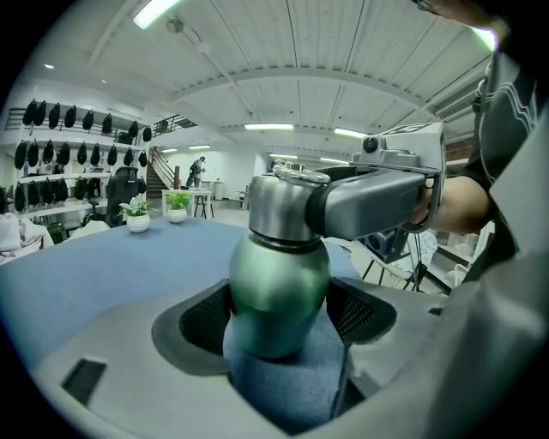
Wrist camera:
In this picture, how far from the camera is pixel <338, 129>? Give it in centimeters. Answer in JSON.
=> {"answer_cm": 241}
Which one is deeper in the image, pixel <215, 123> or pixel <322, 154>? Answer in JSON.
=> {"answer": "pixel <322, 154>"}
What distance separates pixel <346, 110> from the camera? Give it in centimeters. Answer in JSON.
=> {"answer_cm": 209}
